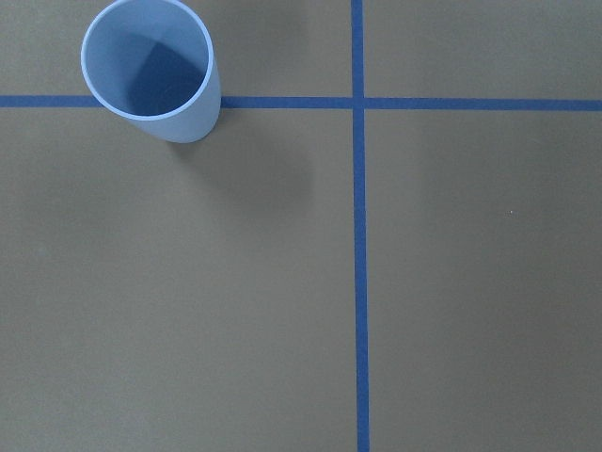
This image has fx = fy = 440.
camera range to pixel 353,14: 14.9in
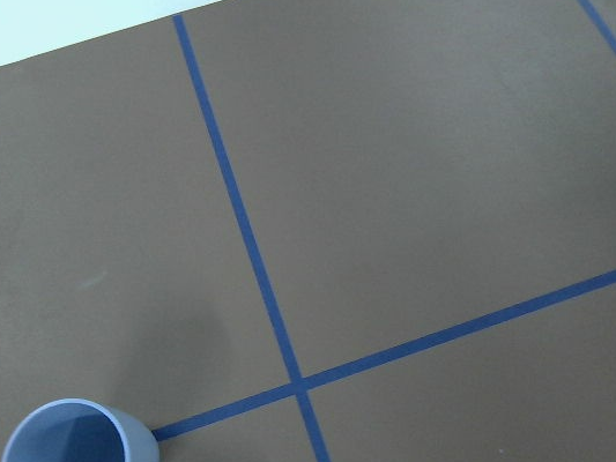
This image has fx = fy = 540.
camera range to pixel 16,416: 16.8in
